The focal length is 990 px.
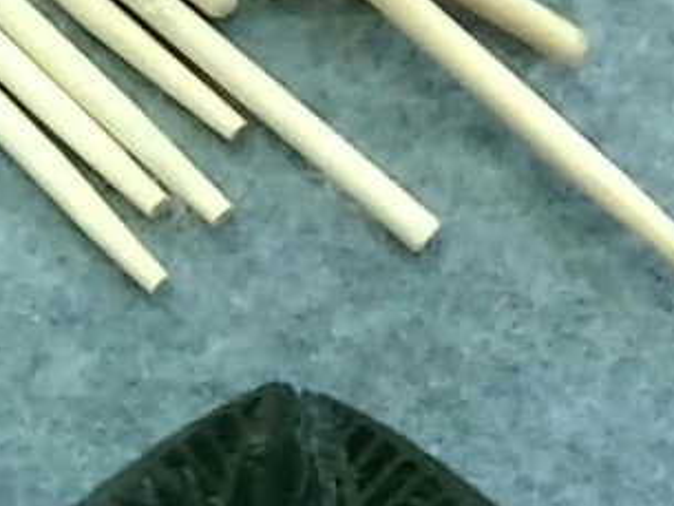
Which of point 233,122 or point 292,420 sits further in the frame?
point 233,122

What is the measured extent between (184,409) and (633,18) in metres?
0.086

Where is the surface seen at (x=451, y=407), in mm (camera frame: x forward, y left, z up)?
(139, -16, -22)

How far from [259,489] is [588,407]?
49 millimetres

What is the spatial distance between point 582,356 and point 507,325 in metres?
0.011

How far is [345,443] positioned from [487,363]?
0.099 ft

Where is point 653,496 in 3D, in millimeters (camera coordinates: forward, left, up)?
(135, -43, -33)

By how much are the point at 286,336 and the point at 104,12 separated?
55 millimetres

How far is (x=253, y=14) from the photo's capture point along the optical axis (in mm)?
149

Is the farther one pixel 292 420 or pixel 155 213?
pixel 155 213

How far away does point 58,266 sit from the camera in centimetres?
14.7

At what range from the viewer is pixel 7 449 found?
5.66 inches

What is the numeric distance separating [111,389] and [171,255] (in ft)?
0.069

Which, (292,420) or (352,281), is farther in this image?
(352,281)

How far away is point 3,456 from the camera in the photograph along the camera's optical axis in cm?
14.4

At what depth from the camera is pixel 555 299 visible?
0.139 metres

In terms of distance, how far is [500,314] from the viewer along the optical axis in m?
0.140

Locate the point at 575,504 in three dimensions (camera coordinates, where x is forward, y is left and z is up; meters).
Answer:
(0.135, -0.032, -0.034)

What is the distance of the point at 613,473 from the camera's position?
13.5cm

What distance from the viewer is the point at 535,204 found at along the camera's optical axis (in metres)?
0.141

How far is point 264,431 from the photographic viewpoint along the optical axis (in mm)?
116
